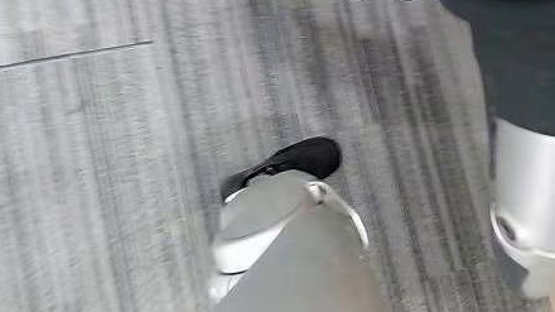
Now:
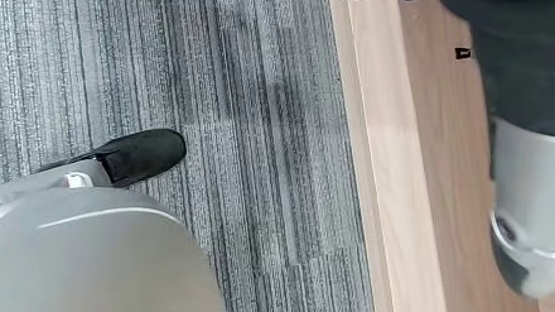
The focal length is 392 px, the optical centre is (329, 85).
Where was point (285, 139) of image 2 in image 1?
[433, 140]
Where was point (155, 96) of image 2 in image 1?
[308, 107]
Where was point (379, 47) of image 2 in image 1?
hidden
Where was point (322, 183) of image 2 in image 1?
[477, 184]
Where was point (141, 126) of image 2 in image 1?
[301, 137]
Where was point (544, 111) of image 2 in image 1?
on the gripper
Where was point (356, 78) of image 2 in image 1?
hidden
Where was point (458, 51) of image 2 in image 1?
out of view
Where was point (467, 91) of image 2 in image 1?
out of view
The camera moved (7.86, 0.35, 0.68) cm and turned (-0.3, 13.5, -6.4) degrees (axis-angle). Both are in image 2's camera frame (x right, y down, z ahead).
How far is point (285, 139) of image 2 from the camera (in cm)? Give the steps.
Match in image 1: (433, 140)
Lens distortion: small
Without the rotation = (433, 140) rotated by (0.3, -13.5, 6.4) degrees = (332, 142)
Disparity in x = 332 - 285 = 47 px
Pixels from centre = 332 - 329 = 3 px
Depth = (focal length * move right - pixels from centre * move ahead) / disparity = (392 * 7.86 - 3 * 0.68) / 47 = (3081.12 - 2.04) / 47 = 3079.08 / 47 = 65.5 cm
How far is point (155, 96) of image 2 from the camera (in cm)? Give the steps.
Match in image 1: (308, 107)
Lens distortion: small
Without the rotation = (308, 107) rotated by (0.3, -13.5, 6.4) degrees = (210, 98)
Disparity in x = 210 - 155 = 55 px
Pixels from centre = 210 - 329 = -119 px
Depth = (focal length * move right - pixels from centre * move ahead) / disparity = (392 * 7.86 - (-119) * 0.68) / 55 = (3081.12 - (-80.92)) / 55 = 3162.04 / 55 = 57.5 cm
